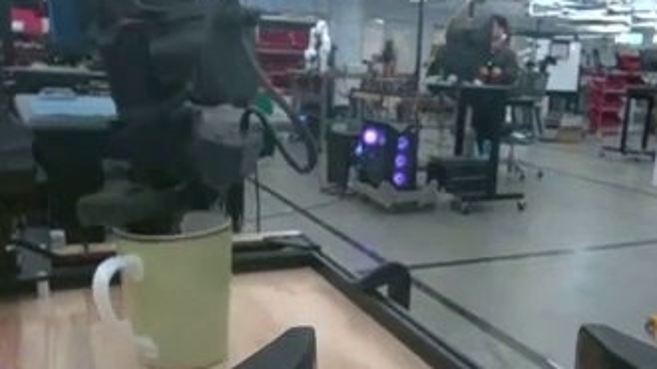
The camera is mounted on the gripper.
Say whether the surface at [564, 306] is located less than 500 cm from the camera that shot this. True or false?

true

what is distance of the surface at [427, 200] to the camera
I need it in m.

approx. 5.022 m

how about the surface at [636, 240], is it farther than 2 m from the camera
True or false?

true

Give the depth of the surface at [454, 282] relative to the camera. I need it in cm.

approx. 340.0 cm

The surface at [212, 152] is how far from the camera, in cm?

approx. 53.0 cm

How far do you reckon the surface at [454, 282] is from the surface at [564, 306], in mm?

approx. 594 mm

